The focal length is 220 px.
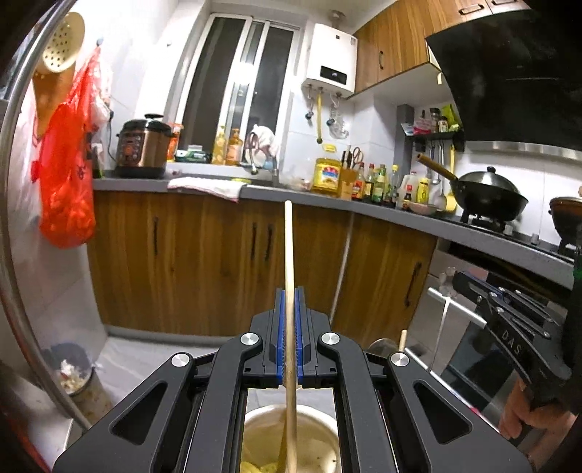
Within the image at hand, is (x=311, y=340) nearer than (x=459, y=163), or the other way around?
(x=311, y=340)

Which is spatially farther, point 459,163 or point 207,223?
point 459,163

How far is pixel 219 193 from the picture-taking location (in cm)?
78.6

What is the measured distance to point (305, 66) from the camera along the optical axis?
1.18m

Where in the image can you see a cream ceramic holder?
(316, 437)

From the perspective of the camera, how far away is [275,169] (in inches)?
50.56

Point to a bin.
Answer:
[82, 380]

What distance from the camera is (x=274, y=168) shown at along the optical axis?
50.40 inches

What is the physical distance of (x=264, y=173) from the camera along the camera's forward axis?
4.226 ft

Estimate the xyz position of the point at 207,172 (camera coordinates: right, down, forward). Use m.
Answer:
(-0.523, -0.421, 1.282)

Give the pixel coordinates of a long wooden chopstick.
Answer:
(287, 254)

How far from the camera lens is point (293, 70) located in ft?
4.57

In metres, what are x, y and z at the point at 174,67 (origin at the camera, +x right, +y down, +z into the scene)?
(-0.715, -1.057, 0.916)

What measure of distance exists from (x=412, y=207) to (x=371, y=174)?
31.0 centimetres

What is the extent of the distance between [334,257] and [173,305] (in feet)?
2.55

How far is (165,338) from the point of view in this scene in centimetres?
91.0

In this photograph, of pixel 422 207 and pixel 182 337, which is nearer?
pixel 182 337

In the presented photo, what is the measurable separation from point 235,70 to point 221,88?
0.19m

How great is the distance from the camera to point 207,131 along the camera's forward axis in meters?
1.34

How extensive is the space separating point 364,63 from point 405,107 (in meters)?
0.42
